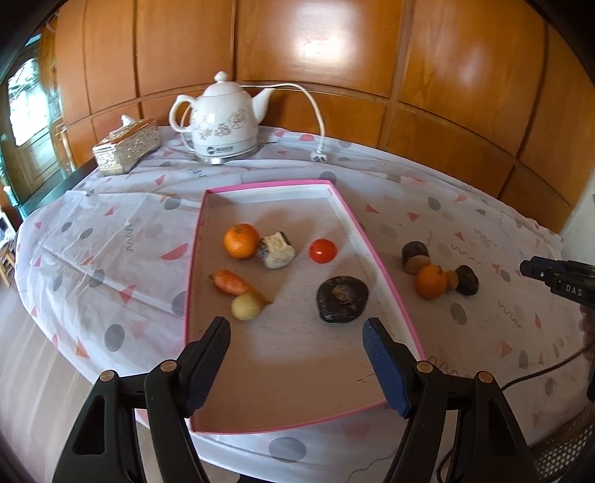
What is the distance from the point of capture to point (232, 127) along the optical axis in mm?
384

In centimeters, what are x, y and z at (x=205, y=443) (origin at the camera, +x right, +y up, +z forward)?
(-7.8, -15.9, 13.6)

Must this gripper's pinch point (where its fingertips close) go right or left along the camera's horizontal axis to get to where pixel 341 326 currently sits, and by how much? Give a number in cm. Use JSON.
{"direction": "right", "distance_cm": 4.4}

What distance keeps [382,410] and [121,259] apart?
349mm

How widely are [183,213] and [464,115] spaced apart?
62.4cm

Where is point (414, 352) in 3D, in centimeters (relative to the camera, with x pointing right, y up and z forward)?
(10.3, -8.1, 16.7)

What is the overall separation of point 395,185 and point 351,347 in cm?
32.4

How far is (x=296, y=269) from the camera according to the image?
0.250 m

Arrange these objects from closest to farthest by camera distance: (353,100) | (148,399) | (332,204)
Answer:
(148,399), (332,204), (353,100)

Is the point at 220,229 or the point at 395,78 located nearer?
the point at 220,229

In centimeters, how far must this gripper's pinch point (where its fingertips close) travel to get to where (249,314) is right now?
7.5

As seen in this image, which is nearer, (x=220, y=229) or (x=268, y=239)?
(x=268, y=239)

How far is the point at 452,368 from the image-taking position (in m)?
0.178

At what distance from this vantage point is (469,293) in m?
0.240

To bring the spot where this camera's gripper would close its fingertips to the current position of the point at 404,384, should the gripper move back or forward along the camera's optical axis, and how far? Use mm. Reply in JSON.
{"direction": "back", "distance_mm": 67}

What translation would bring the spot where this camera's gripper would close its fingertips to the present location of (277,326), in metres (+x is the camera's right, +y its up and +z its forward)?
(-0.016, -0.027, 0.073)

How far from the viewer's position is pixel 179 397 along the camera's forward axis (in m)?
0.059

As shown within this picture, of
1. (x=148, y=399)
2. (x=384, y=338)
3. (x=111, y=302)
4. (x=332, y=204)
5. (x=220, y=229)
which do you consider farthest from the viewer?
(x=332, y=204)

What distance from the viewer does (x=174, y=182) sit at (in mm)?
375

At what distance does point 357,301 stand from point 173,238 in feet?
0.799

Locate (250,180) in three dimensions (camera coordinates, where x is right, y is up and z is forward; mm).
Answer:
(-76, 132, 360)

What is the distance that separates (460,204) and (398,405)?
1.568ft

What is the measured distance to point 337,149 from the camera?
1.603 ft

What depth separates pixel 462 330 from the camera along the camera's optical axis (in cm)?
21.1

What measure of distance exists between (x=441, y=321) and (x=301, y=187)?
0.266m

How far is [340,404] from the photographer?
157mm

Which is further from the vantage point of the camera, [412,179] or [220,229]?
[412,179]
